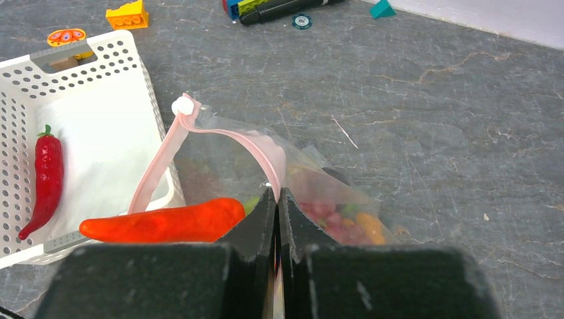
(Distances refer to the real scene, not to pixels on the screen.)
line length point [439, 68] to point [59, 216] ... 0.646 metres
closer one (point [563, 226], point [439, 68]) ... point [563, 226]
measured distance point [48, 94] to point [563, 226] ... 0.791 metres
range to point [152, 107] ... 0.410 metres
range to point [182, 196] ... 0.390 metres
